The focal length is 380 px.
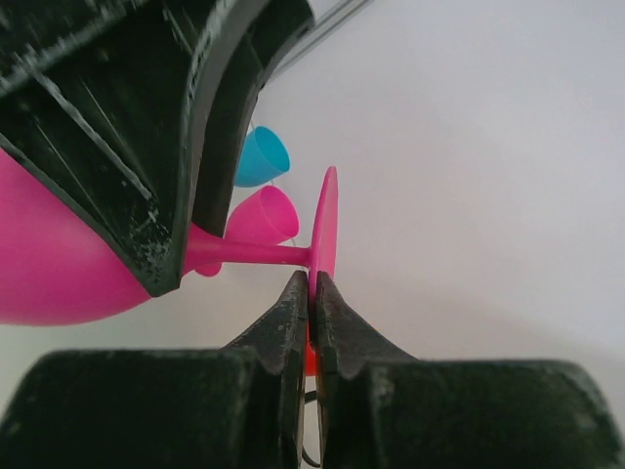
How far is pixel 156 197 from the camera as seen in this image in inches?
4.90

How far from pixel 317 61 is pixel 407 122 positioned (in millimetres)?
278

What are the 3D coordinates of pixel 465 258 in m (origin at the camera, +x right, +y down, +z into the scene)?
(0.276, 0.045, 0.702)

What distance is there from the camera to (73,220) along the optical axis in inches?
5.42

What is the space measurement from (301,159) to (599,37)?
585mm

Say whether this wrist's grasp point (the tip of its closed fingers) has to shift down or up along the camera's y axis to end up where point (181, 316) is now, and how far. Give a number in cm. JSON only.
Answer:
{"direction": "down", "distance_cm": 9.8}

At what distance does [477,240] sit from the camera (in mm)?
692

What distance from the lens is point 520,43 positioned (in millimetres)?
664

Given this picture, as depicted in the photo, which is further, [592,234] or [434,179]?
[434,179]

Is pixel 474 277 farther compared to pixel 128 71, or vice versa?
pixel 474 277

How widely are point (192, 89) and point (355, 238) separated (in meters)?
0.722

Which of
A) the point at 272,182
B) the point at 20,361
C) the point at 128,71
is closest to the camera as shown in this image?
the point at 128,71

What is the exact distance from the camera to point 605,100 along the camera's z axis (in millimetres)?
600

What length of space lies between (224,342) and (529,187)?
22.37 inches

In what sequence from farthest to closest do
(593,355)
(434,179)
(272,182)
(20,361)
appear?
(272,182)
(434,179)
(593,355)
(20,361)

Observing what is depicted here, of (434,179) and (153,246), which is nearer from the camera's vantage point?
(153,246)

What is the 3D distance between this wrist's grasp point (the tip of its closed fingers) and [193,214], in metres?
0.071

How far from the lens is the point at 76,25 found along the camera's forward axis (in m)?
0.097

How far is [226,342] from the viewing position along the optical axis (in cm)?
58.0

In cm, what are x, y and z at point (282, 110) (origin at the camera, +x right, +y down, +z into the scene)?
(-8.0, -30.1, 93.0)

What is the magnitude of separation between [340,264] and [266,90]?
18.86 inches

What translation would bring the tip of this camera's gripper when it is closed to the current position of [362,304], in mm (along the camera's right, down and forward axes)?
(101, 131, 655)

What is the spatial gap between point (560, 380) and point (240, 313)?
2.067 feet

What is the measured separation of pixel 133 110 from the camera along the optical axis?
0.112 m

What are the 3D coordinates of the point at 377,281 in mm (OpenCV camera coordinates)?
(128, 98, 789)

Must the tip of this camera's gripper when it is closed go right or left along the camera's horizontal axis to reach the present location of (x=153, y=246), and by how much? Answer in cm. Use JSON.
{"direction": "left", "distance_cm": 5.5}

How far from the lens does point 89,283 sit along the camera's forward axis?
146 mm
